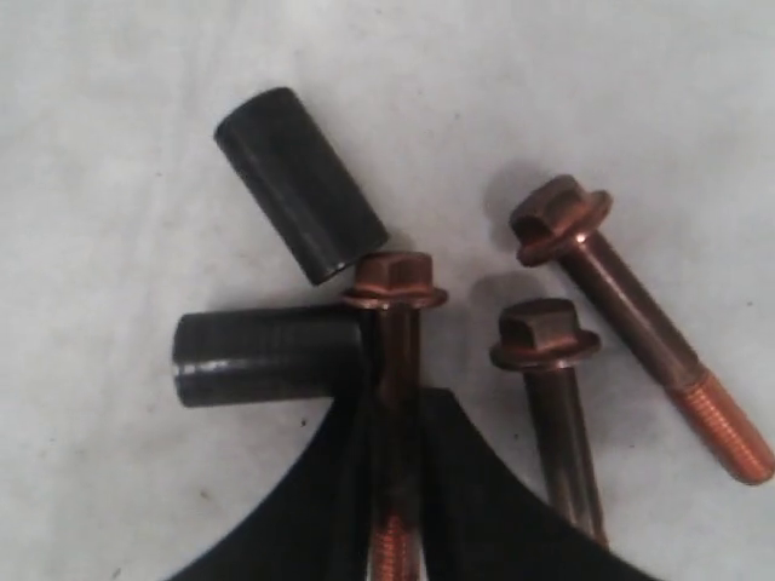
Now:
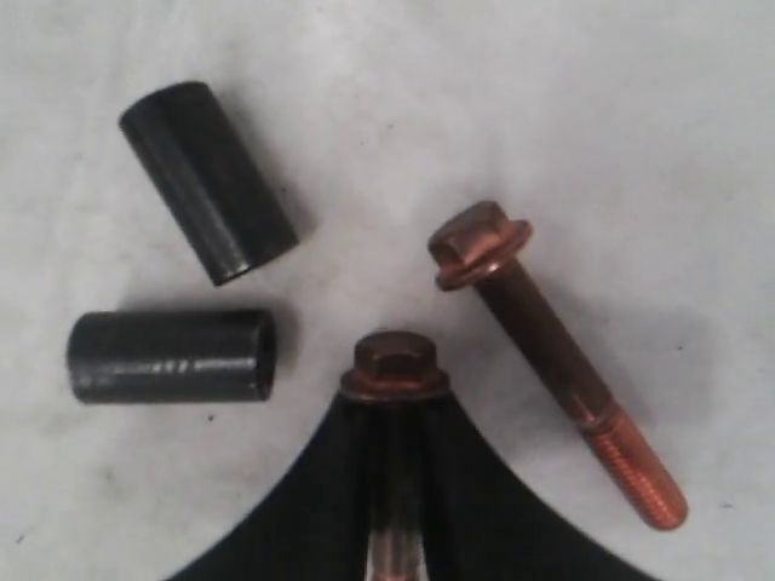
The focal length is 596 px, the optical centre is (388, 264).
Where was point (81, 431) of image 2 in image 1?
[174, 450]
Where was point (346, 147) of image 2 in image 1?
[416, 140]
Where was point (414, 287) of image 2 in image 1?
[493, 270]
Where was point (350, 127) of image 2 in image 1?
[417, 121]
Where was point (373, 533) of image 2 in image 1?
moved
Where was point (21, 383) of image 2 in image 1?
[109, 407]
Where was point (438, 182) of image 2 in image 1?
[507, 165]
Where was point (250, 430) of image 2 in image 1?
hidden
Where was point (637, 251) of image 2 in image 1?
[702, 213]
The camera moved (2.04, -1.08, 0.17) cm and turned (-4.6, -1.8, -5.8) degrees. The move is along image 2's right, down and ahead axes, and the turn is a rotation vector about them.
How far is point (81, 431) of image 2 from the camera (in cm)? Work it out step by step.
Same point in image 1: (174, 450)
Lens distortion: small
Corrected for the turn = (174, 450) rotated by (4.6, 1.8, 5.8) degrees = (184, 376)
Shift in x = 184 - 81 = 103 px
Pixels from centre = 184 - 388 = -204 px
Depth = (focal length * move right - pixels from centre * move ahead) / shift = (596 * 2.04 - (-204) * 0.17) / 103 = (1215.84 - (-34.68)) / 103 = 1250.52 / 103 = 12.1 cm
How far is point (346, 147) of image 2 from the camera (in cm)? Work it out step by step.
Same point in image 1: (416, 140)
Lens distortion: small
Corrected for the turn = (416, 140) rotated by (4.6, 1.8, 5.8) degrees = (451, 93)
Shift in x = 451 - 346 = 105 px
Pixels from centre = 451 - 388 = 63 px
Depth = (focal length * move right - pixels from centre * move ahead) / shift = (596 * 2.04 - 63 * 0.17) / 105 = (1215.84 - 10.71) / 105 = 1205.13 / 105 = 11.5 cm
